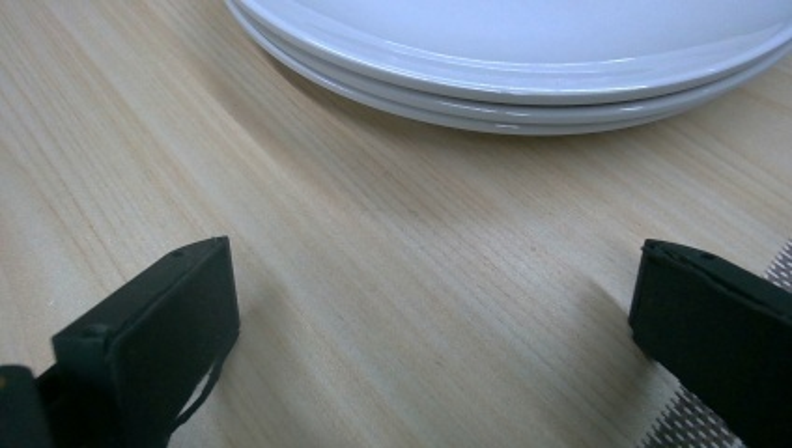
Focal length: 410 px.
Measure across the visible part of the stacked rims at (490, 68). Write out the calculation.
Physical span ≈ 12.5 cm
Endpoints: (290, 68), (766, 68)
Span in pixels = 766 - 290 = 476 px
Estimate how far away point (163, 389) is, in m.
0.060
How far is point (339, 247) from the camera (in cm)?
10.7
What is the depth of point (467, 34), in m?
0.139
